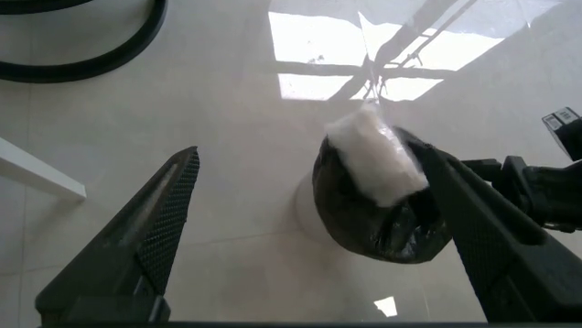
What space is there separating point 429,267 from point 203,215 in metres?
0.602

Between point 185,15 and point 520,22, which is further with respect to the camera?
point 520,22

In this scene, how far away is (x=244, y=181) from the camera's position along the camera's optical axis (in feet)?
2.330

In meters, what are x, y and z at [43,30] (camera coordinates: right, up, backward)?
(-0.559, 0.301, -0.662)

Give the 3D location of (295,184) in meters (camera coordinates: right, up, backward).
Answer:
(0.010, -0.051, -0.746)

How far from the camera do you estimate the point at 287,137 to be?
2.523ft

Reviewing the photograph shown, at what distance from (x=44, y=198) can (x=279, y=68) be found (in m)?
0.610

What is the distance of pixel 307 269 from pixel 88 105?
62.0 cm

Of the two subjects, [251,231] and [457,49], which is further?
[457,49]

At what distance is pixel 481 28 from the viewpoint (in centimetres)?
109.5

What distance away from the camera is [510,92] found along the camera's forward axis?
1.058m

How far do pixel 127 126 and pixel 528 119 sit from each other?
1.273 meters

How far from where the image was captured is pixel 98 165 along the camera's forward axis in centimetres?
62.9

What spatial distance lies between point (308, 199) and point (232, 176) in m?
0.195

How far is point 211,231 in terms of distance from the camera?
0.661 m

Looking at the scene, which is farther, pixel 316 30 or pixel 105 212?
pixel 316 30

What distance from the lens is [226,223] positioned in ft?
2.210

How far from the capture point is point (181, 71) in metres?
0.732

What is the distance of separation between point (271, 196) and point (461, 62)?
2.687ft

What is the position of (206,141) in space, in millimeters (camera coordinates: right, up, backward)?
(-201, 53, -707)

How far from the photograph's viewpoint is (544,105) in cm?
109.8
